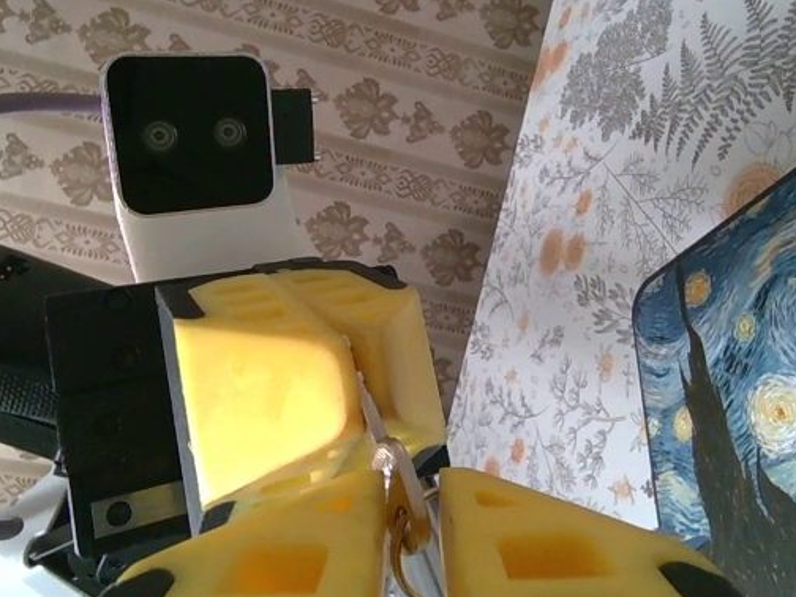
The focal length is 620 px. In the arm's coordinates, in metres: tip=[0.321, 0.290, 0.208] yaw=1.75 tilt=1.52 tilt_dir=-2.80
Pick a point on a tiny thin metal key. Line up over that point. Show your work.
Tiny thin metal key: at (403, 529)
Going straight down, the gripper lands: right of the picture
Error right in the picture ≈ 0.004 m
Error up in the picture ≈ -0.008 m
Picture right, in the arm's axes = (cos(yaw), sin(yaw)) = (cos(1.75), sin(1.75)) = (-0.178, 0.984)
Picture up, in the arm's axes = (-sin(yaw), cos(yaw)) = (-0.984, -0.178)
Move = error right × picture right + error up × picture up = 0.004 × (-0.178, 0.984) + (-0.008) × (-0.984, -0.178) = (0.007, 0.005) m
Goal = tip + move = (0.321, 0.290) + (0.007, 0.005) = (0.328, 0.295) m
Length of the move = √(0.007² + 0.005²) = 0.009 m
Lined up already (within 0.02 m)? 0.009 < 0.02, so yes
